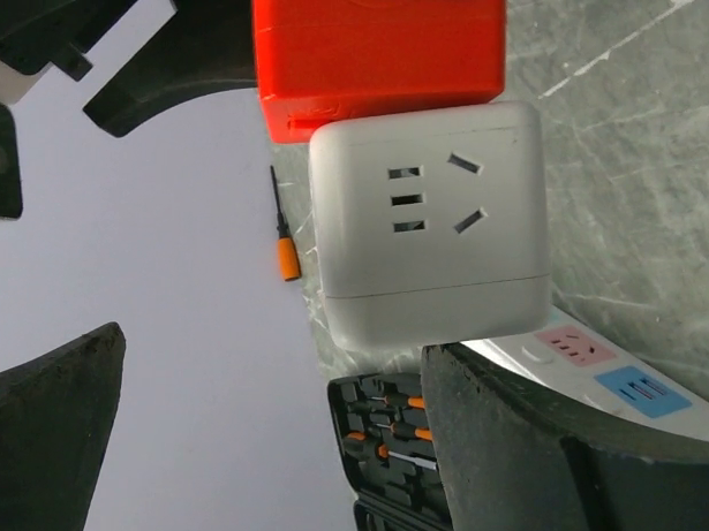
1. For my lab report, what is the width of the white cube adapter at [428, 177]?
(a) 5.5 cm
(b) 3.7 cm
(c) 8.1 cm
(a) 5.5 cm
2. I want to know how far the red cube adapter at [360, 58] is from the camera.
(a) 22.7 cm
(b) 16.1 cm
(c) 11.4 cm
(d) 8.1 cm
(c) 11.4 cm
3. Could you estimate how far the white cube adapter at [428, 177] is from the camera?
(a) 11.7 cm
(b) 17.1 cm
(a) 11.7 cm
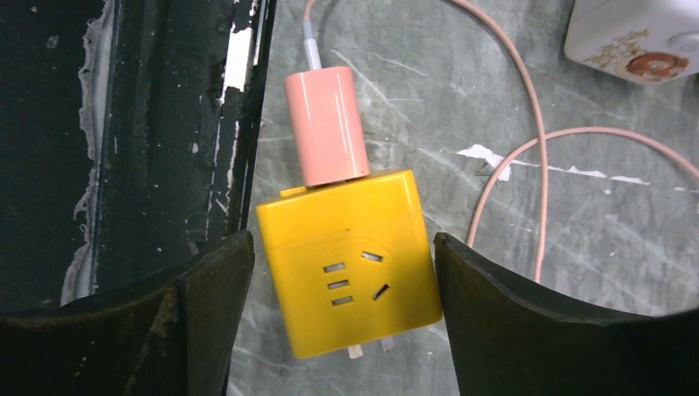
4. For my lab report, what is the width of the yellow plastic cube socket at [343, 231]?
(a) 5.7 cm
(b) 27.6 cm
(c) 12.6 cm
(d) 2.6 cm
(a) 5.7 cm
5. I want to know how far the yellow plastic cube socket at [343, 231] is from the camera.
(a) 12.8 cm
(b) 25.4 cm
(a) 12.8 cm
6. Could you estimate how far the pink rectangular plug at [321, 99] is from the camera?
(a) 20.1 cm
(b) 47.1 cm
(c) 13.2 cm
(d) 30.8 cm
(c) 13.2 cm
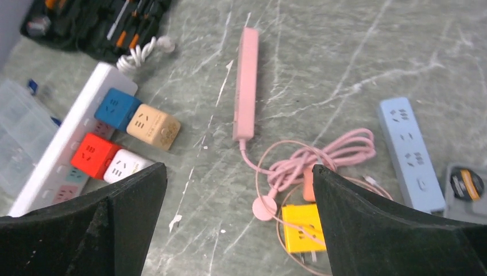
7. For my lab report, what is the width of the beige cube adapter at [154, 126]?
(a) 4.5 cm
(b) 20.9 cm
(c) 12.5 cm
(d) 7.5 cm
(d) 7.5 cm
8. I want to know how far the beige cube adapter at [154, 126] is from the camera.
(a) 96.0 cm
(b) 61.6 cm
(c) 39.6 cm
(c) 39.6 cm
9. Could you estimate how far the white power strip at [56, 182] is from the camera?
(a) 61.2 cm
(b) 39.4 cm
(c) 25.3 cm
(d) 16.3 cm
(b) 39.4 cm
